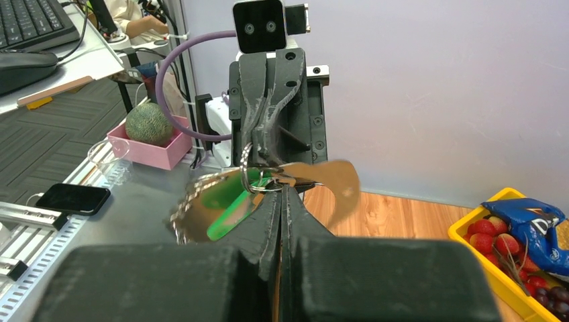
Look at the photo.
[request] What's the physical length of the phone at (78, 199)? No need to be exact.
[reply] Roughly 0.15 metres at its longest.
